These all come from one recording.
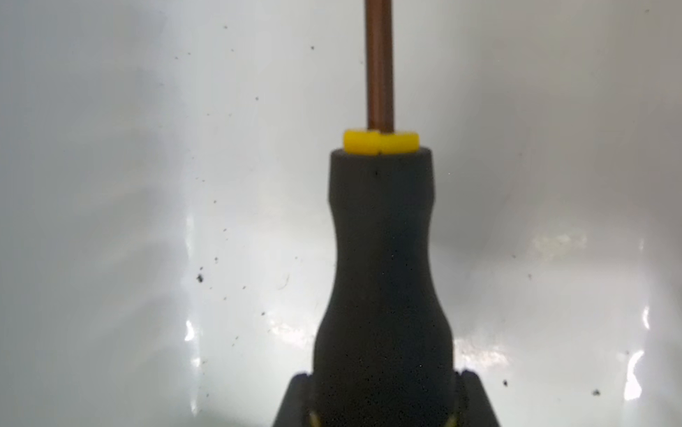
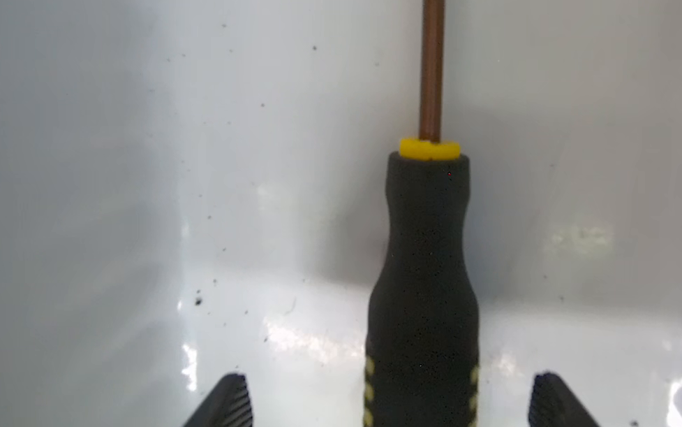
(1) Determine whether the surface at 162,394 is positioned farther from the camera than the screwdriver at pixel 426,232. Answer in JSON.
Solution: {"value": true}
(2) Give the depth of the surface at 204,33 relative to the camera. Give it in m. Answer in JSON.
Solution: {"value_m": 0.115}
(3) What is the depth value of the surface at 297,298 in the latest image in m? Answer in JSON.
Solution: {"value_m": 0.134}
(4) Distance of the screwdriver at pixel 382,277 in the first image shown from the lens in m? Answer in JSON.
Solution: {"value_m": 0.078}
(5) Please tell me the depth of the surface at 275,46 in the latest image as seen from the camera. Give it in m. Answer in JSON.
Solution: {"value_m": 0.112}
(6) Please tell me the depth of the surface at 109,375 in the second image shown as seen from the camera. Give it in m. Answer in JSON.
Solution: {"value_m": 0.129}
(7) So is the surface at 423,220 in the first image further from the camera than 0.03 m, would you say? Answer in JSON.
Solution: {"value": true}
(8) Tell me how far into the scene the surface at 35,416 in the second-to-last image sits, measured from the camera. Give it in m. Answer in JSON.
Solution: {"value_m": 0.122}
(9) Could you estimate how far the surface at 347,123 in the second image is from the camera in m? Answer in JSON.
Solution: {"value_m": 0.115}
